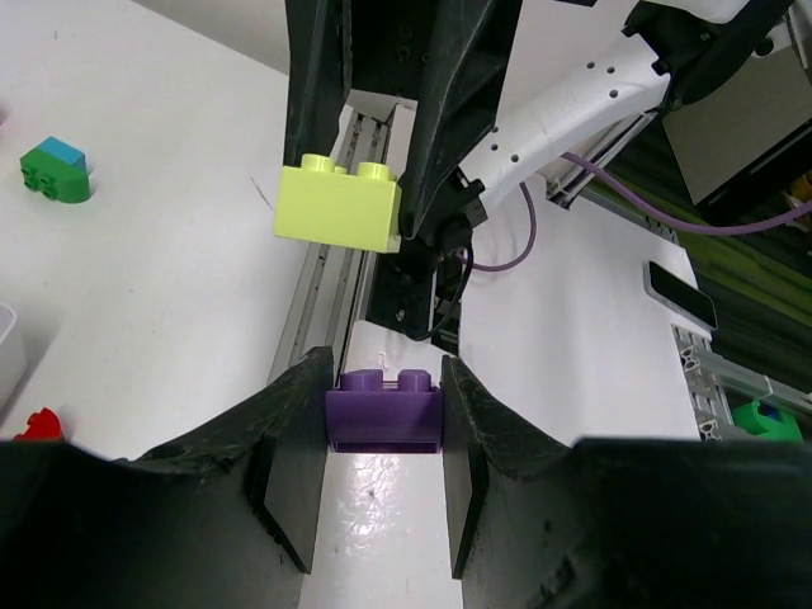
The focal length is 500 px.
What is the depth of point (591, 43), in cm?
64.7
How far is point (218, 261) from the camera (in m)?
0.488
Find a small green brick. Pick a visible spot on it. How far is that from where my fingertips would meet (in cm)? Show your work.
Where the fingertips would meet: at (385, 364), depth ≈ 14.9 cm
Small green brick: at (48, 176), depth ≈ 42.4 cm
Ahead = object depth − fingertip depth = 42.4 − 14.9 = 27.5 cm
Right of the fingertips ≈ -30.2 cm
Down from the fingertips ≈ -13.0 cm
Straight-line distance = √(ahead² + right² + down²) = √(27.5² + (-30.2)² + (-13.0)²) = 42.9 cm
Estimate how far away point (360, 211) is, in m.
0.134
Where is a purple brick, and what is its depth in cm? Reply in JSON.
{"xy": [376, 415], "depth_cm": 13.4}
